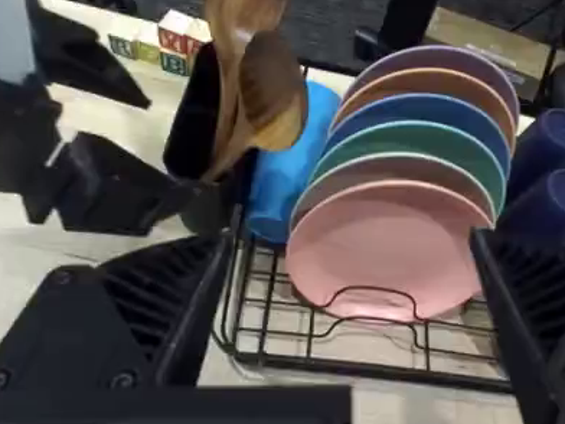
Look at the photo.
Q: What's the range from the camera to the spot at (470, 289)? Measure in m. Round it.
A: Approx. 0.45 m.
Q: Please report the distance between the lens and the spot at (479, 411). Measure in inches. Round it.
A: Approx. 18 in.
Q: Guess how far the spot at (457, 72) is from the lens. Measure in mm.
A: Approx. 427 mm.
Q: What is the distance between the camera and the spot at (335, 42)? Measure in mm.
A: Approx. 1960 mm.
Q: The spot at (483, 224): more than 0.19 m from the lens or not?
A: Yes.
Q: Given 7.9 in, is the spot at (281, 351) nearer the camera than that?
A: No.
